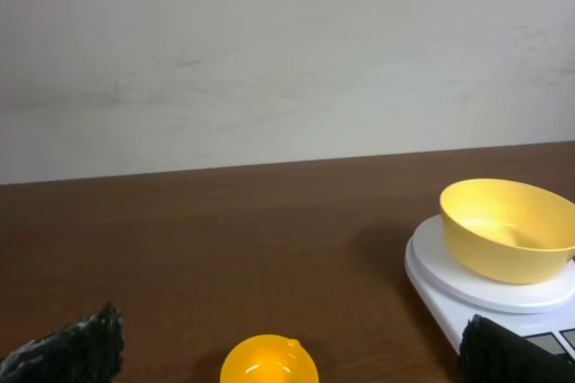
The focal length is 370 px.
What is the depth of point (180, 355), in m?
0.30
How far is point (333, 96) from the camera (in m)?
0.60
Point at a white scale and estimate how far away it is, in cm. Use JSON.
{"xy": [559, 311], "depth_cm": 29.8}
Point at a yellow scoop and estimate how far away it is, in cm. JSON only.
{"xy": [268, 377], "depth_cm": 25.8}
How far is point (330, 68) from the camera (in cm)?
57.4
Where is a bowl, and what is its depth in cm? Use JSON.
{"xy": [516, 227], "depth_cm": 36.5}
